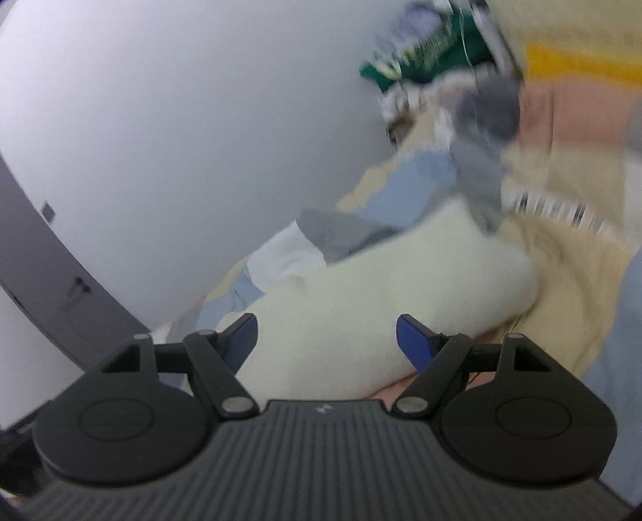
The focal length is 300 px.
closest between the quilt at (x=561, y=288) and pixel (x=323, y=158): the quilt at (x=561, y=288)
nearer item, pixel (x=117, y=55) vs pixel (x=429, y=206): pixel (x=429, y=206)
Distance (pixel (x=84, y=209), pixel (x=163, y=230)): 465 millimeters
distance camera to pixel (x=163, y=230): 1258 millimeters
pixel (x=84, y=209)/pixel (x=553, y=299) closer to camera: pixel (x=553, y=299)
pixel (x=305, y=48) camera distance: 1013 millimeters
